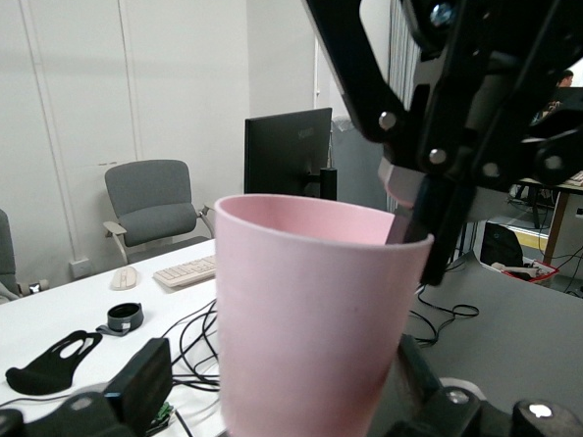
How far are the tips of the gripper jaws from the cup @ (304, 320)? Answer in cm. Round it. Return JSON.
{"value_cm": 7}
